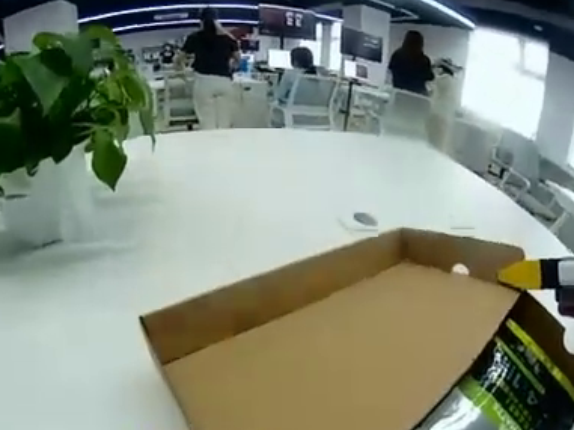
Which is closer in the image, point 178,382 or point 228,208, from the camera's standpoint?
point 178,382

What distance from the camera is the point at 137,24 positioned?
4575mm

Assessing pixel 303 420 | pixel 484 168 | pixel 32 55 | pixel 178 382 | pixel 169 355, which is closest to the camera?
pixel 303 420

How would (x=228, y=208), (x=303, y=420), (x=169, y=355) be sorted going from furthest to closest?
(x=228, y=208), (x=169, y=355), (x=303, y=420)

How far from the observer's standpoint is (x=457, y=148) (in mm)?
3933

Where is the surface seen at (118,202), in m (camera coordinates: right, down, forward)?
(-0.269, -0.030, 0.465)

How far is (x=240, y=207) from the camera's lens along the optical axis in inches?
18.87

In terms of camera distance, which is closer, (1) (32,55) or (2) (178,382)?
(2) (178,382)

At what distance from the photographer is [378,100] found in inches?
119.39

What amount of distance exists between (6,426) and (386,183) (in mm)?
722

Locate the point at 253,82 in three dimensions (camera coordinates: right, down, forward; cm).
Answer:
(-25.0, -125.2, 278.5)

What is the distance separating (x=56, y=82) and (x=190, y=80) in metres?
2.558

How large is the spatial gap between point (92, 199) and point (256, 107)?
2541 mm

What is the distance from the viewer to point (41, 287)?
275 mm

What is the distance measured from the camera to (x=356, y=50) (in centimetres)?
309.6

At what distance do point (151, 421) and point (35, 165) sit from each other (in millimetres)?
300

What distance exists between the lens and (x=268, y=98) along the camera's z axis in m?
2.811

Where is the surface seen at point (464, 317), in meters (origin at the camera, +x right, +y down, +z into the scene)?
(0.140, 0.067, 0.209)

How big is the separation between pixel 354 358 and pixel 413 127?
11.201 feet

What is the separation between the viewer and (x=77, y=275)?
0.303 meters

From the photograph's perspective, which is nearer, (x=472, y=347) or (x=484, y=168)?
(x=472, y=347)

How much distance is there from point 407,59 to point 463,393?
10.765 ft

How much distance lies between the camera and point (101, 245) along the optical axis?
35.8cm
